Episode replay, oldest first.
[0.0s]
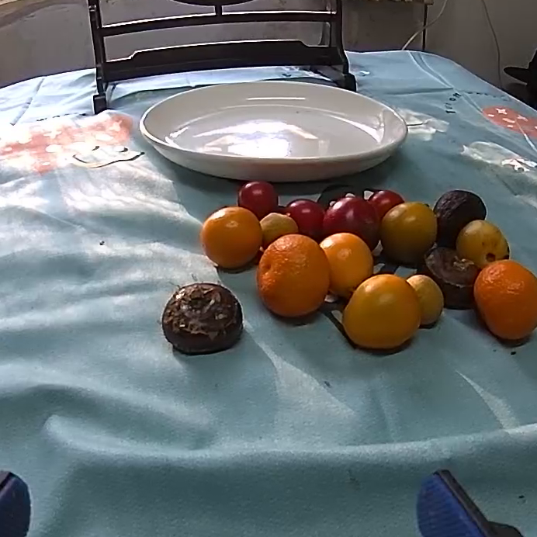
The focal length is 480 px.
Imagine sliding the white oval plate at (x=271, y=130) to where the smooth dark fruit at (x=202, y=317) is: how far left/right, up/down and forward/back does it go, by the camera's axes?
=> left 0.06 m, then down 0.20 m, then back 0.21 m
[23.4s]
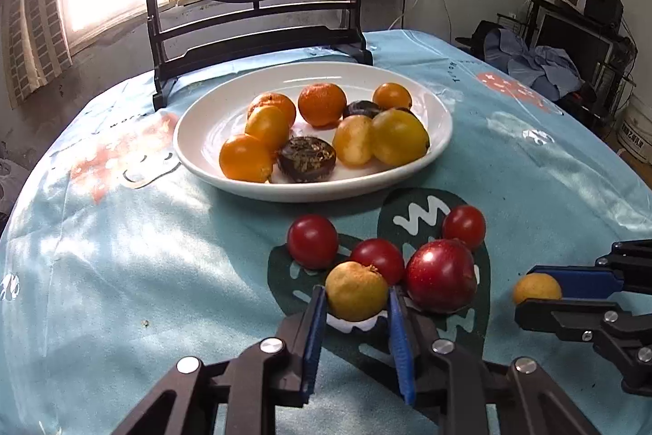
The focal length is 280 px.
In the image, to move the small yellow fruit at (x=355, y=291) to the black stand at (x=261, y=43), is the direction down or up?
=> up
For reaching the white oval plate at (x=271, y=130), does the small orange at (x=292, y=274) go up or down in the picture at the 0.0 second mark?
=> up
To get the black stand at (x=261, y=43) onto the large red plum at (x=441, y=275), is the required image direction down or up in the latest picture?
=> down
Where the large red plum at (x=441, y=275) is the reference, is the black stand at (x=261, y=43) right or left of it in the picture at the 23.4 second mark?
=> left
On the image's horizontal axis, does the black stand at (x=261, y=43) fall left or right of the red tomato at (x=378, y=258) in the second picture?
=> left
